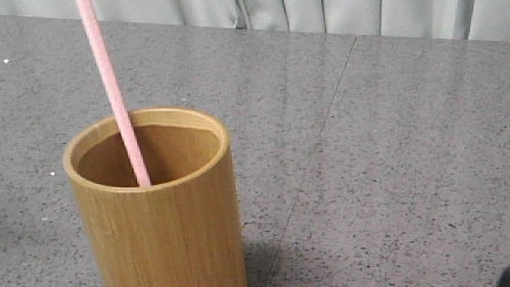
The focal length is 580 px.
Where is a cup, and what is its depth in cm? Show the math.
Position in the image: (165, 239)
Opposite edges: (96, 260), (238, 212)
Size in the image = √((238 - 96)² + (260 - 212)²) = 150 px
Physical size ≈ 7.7 cm
Depth = focal length × physical size / size in the image = 580 × 7.7 / 150 = 29.8 cm
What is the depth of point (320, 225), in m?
0.44
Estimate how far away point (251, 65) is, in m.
0.68
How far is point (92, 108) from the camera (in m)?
0.60
